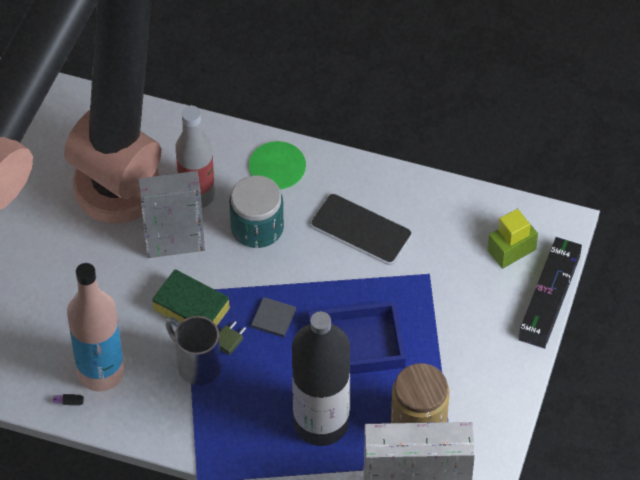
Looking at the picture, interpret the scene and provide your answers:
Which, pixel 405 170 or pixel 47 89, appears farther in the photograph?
pixel 405 170

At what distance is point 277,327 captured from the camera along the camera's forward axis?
160.95 inches

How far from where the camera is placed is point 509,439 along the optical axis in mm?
3990

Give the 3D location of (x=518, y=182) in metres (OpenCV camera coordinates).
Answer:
(0.392, -0.114, 5.001)

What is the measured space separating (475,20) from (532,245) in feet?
3.79

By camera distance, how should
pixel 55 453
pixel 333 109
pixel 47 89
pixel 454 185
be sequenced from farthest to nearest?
pixel 333 109 > pixel 55 453 > pixel 454 185 > pixel 47 89

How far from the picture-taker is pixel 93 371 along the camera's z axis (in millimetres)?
3986

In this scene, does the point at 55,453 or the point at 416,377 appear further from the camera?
the point at 55,453

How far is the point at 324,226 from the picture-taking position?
165.29 inches

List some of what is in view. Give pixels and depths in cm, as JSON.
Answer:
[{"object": "bottle", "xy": [321, 381], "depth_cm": 380.9}, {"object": "phone", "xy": [361, 229], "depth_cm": 419.5}]

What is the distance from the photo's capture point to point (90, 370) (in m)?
3.98

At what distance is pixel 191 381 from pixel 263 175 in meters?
0.42

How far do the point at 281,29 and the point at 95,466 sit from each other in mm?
1065

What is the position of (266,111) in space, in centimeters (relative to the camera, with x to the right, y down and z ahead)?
(-10.8, -25.9, 509.6)

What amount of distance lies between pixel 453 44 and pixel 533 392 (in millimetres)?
1320

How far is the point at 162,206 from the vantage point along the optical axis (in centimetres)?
405.3

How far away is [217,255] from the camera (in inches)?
164.49

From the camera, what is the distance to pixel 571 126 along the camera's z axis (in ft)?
16.65
